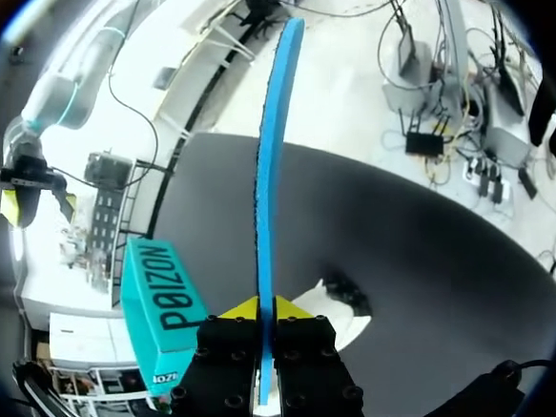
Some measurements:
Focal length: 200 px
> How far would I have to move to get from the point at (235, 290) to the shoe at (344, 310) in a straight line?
about 25 centimeters
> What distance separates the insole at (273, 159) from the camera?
about 8 centimeters
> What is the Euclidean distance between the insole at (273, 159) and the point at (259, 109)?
about 190 centimeters
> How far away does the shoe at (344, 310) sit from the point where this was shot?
about 18 centimeters
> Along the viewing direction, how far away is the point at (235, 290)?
about 37 centimeters
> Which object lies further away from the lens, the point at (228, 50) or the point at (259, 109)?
the point at (228, 50)
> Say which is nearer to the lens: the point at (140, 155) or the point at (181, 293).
the point at (181, 293)
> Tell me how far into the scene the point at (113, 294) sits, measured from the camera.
about 227 centimeters
